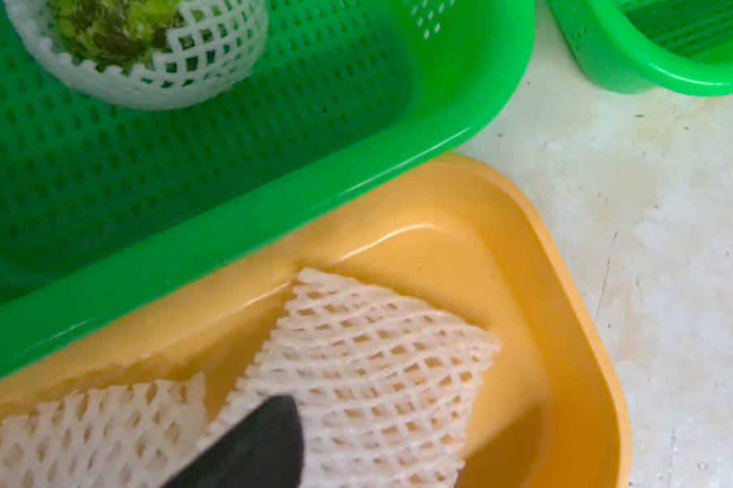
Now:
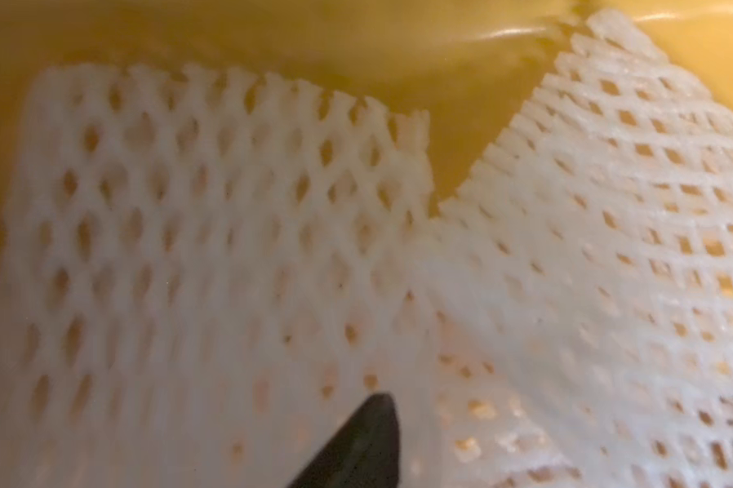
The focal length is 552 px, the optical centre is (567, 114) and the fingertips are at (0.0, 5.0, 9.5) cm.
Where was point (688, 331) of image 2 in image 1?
[378, 444]
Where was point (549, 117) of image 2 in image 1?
[281, 345]
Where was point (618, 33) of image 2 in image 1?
[318, 278]
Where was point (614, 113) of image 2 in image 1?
[320, 328]
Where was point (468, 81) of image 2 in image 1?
[232, 339]
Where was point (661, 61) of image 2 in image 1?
[350, 284]
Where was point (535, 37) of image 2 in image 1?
[274, 295]
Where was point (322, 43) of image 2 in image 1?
[129, 355]
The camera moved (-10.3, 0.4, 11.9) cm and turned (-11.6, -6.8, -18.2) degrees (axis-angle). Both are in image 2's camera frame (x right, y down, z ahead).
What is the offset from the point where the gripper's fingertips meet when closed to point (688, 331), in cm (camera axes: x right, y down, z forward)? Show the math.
In image 1: (378, 444)
Lens distortion: small
Without the rotation = (378, 444) rotated by (11.6, 6.8, 18.2) degrees = (394, 245)
Disparity in x = 394 - 688 = -294 px
Pixels from centre = 394 - 567 = -173 px
Depth = (focal length * move right - pixels from centre * move ahead) / disparity = (552 * (-10.3) - (-173) * 11.9) / (-294) = (-5685.6 - (-2058.7)) / (-294) = -3626.9 / (-294) = 12.3 cm
Right of the camera: about 2.7 cm
Down from the camera: about 4.5 cm
From the fingertips = (right, down, depth) - fingertips = (2.7, 4.5, 12.3) - (0.0, 5.0, 9.5) = (2.7, -0.5, 2.8) cm
Between the fingers? no
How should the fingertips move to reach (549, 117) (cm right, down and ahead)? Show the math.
In image 1: (281, 345)
Lens distortion: small
Without the rotation = (281, 345) rotated by (11.6, 6.8, 18.2) degrees = (335, 136)
Disparity in x = 335 - 549 = -214 px
Pixels from centre = 335 - 567 = -232 px
Depth = (focal length * move right - pixels from centre * move ahead) / disparity = (552 * (-10.3) - (-232) * 11.9) / (-214) = (-5685.6 - (-2760.8)) / (-214) = -2924.8 / (-214) = 13.7 cm
Right of the camera = (x - centre x) * depth / focal length = (549 - 567) * 13.7 / 552 = -0.4 cm
Down from the camera = (y - centre y) * depth / focal length = (117 - 114) * 13.7 / 552 = 0.1 cm
From the fingertips = (right, down, depth) - fingertips = (-0.4, 0.1, 13.7) - (0.0, 5.0, 9.5) = (-0.4, -4.9, 4.2) cm
Between the fingers? no
